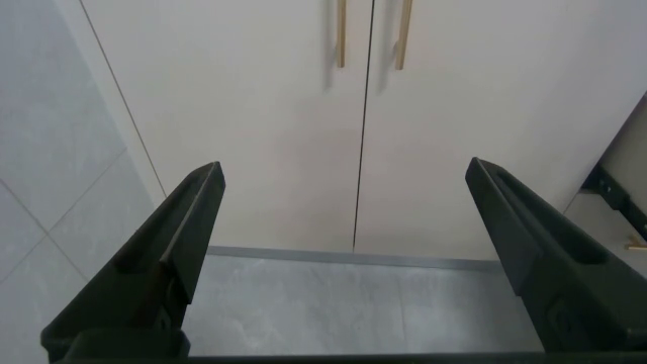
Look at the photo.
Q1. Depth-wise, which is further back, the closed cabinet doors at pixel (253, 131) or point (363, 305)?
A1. point (363, 305)

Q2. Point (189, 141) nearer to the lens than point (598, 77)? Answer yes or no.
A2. No

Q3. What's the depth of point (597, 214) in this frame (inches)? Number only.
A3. 22.7

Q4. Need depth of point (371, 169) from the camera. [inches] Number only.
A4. 22.5

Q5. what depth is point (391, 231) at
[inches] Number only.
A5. 26.5

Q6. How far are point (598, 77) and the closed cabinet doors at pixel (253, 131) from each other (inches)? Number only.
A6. 19.8

